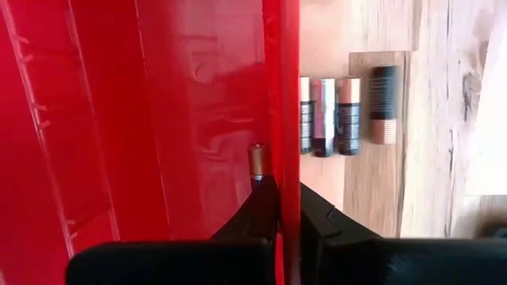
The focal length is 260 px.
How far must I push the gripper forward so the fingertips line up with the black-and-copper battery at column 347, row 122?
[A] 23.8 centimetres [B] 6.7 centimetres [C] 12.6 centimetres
B
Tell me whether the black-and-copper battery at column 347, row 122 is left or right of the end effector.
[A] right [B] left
A
